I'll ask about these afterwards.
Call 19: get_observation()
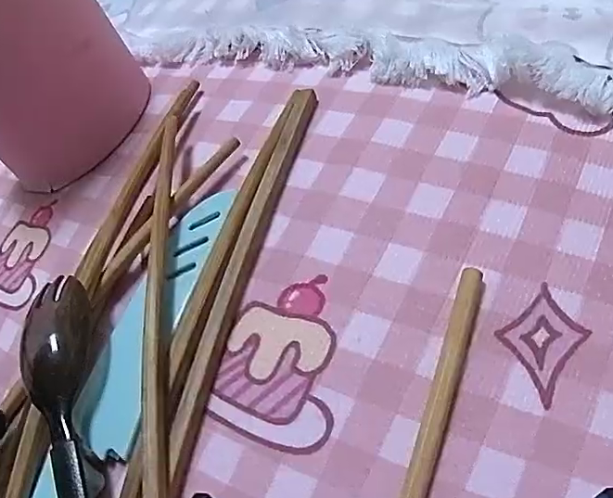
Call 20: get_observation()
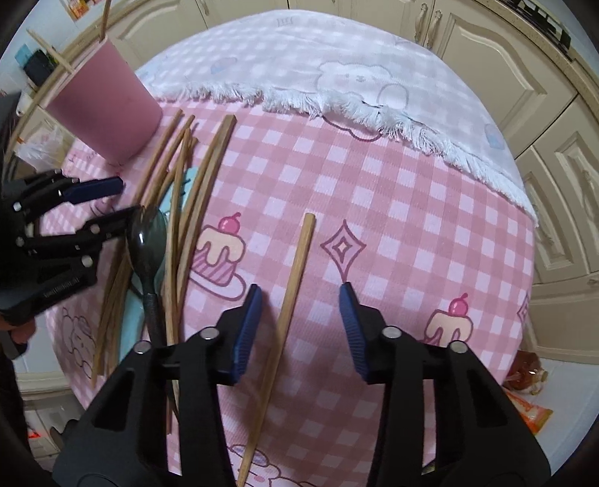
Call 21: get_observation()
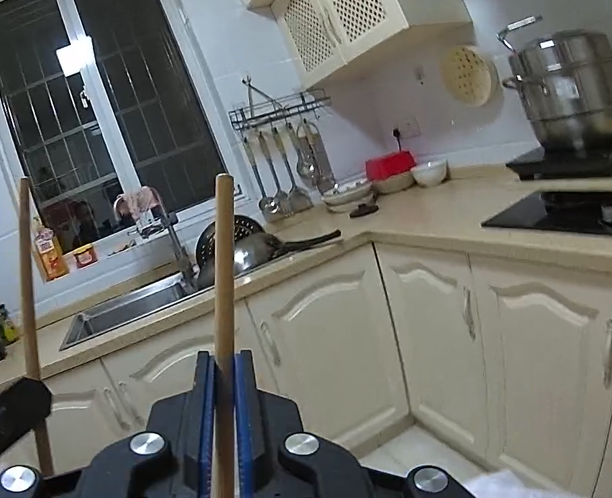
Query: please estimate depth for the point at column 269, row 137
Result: The point at column 269, row 137 has a depth from the camera of 170.8cm.
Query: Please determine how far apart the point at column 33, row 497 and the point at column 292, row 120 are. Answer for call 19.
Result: The point at column 33, row 497 and the point at column 292, row 120 are 16.1cm apart.
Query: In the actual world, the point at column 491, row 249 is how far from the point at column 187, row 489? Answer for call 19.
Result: In the real scene, the point at column 491, row 249 and the point at column 187, row 489 are separated by 11.3cm, point to point.
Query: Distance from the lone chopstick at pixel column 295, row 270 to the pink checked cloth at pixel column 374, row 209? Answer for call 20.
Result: In the real scene, the pink checked cloth at pixel column 374, row 209 and the lone chopstick at pixel column 295, row 270 are separated by 6.0cm, point to point.
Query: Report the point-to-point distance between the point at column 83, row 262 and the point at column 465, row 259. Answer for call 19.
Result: distance from the point at column 83, row 262 to the point at column 465, row 259 is roughly 13.4cm
